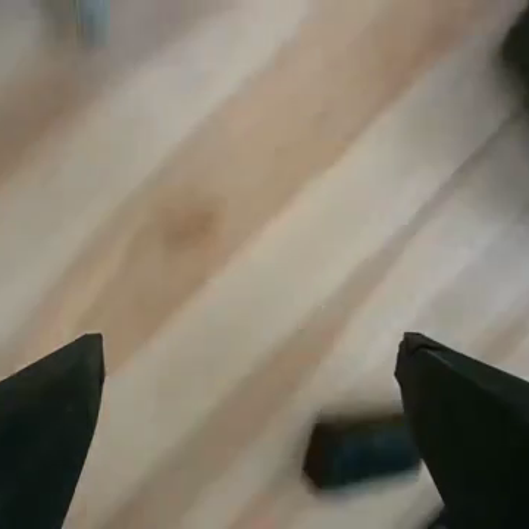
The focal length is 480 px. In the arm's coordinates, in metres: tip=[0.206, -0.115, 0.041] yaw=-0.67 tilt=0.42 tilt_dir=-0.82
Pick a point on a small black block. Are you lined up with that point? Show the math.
Small black block: at (365, 451)
Spot straight below the gripper: (174, 268)
Error right in the picture ≈ 0.080 m
Error up in the picture ≈ -0.096 m
Picture right, in the arm's axes = (cos(yaw), sin(yaw)) = (cos(-0.67), sin(-0.67)) = (0.784, -0.621)
Picture up, in the arm's axes = (-sin(yaw), cos(yaw)) = (0.621, 0.784)
Move = error right · picture right + error up · picture up = 0.080 · (0.784, -0.621) + (-0.096) · (0.621, 0.784) = (0.003, -0.125) m
Goal = tip + move = (0.206, -0.115) + (0.003, -0.125) = (0.209, -0.240) m
Length of the move = √(0.003² + (-0.125)²) = 0.125 m
Lined up (within 0.02 m)? 0.125 ≥ 0.02, so no
